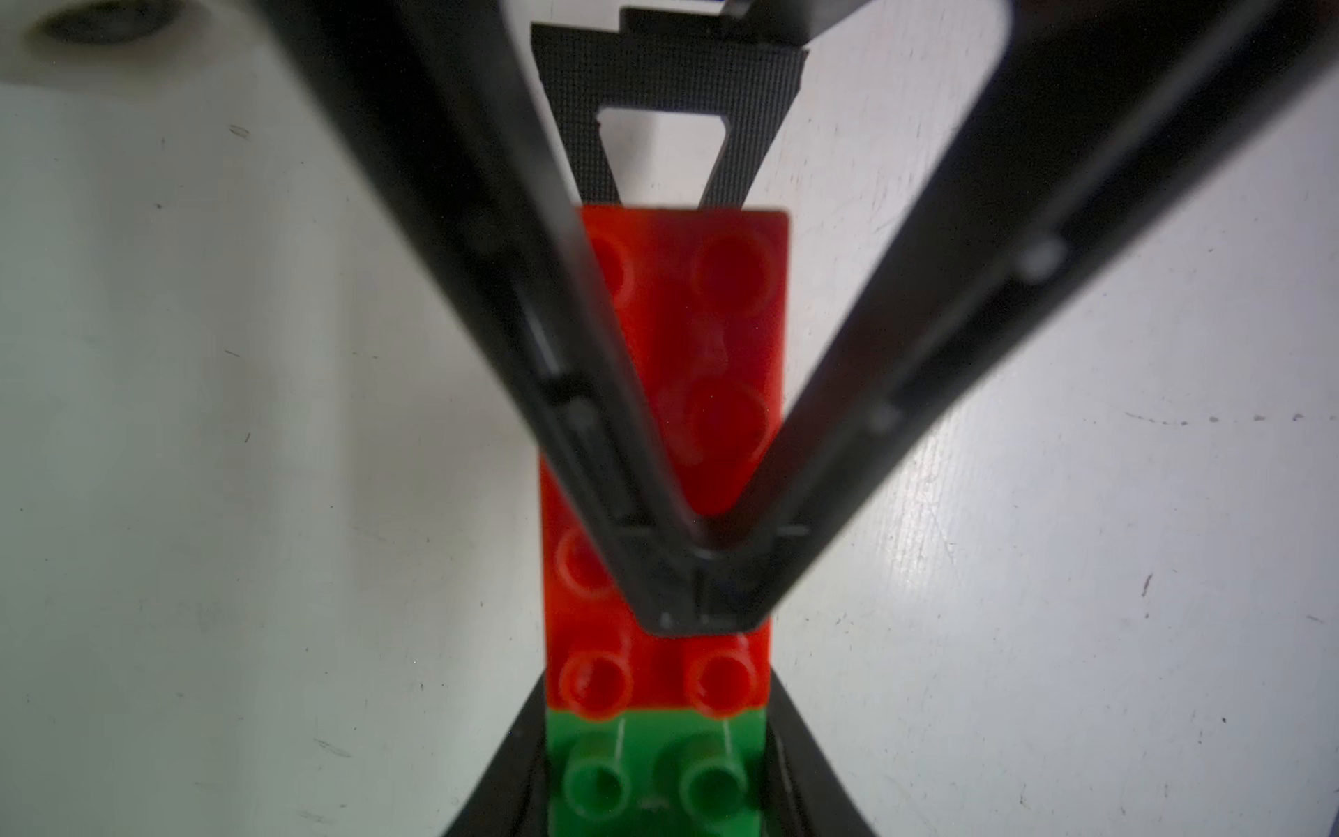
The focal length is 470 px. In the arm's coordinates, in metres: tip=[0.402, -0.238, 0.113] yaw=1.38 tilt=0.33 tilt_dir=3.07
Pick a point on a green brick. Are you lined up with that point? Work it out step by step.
Green brick: at (653, 768)
Spot straight below the gripper: (662, 677)
Offset right in the picture ≈ 0.000 m
Offset up in the picture ≈ 0.006 m, ignoring height (the point only appears below the landing spot because of the viewpoint)
Picture right, in the arm's axes = (cos(yaw), sin(yaw)) = (cos(1.38), sin(1.38)) = (0.190, 0.982)
Picture up, in the arm's axes = (-sin(yaw), cos(yaw)) = (-0.982, 0.190)
Move = offset right · picture right + offset up · picture up = 0.000 · (0.190, 0.982) + 0.006 · (-0.982, 0.190) = (-0.006, 0.001) m
Target = tip + move = (0.402, -0.238) + (-0.006, 0.001) = (0.396, -0.237) m
Length of the move = √((-0.006)² + 0.001²) = 0.006 m
Lined up (within 0.02 m)? 0.006 < 0.02, so yes
